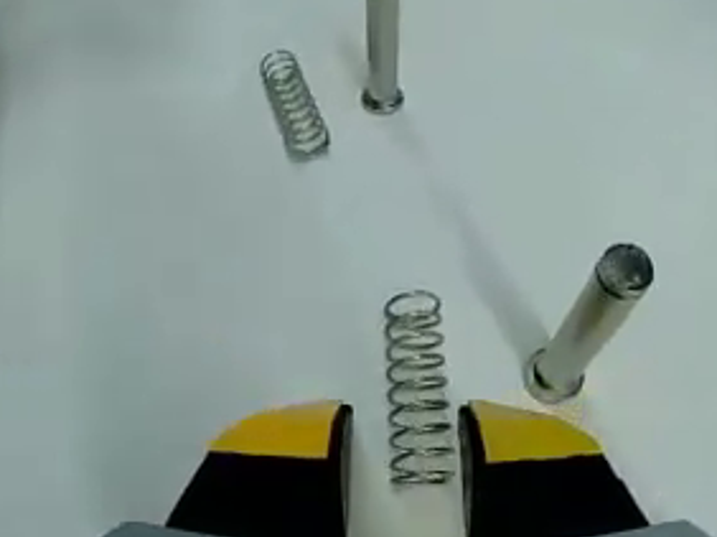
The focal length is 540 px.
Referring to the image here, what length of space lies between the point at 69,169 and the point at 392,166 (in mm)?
129

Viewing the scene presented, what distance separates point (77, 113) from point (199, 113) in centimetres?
6.3

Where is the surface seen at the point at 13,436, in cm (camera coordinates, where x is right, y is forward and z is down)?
(-10.0, 12.9, 5.3)

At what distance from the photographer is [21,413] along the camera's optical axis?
134mm

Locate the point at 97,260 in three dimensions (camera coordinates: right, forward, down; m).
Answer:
(-0.087, 0.166, 0.000)

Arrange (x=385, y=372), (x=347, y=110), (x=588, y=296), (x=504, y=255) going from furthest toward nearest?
(x=347, y=110), (x=504, y=255), (x=385, y=372), (x=588, y=296)

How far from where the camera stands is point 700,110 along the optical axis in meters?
0.203

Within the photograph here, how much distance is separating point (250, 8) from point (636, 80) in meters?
0.200

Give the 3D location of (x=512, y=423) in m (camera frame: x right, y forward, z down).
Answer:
(0.030, 0.103, 0.032)

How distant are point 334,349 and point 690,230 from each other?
128mm

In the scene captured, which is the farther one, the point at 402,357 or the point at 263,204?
the point at 263,204

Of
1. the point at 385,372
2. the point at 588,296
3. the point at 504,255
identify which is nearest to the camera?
the point at 588,296

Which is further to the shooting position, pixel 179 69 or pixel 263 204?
pixel 179 69

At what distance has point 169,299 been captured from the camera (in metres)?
0.157

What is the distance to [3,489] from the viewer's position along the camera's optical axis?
12.0cm

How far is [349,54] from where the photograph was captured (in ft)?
0.754

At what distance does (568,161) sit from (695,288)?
67mm

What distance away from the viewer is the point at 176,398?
0.455ft

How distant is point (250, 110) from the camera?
0.208 m

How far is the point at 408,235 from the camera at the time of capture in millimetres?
169

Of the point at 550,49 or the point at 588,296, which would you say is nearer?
the point at 588,296

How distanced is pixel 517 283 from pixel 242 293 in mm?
81

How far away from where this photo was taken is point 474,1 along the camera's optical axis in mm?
260
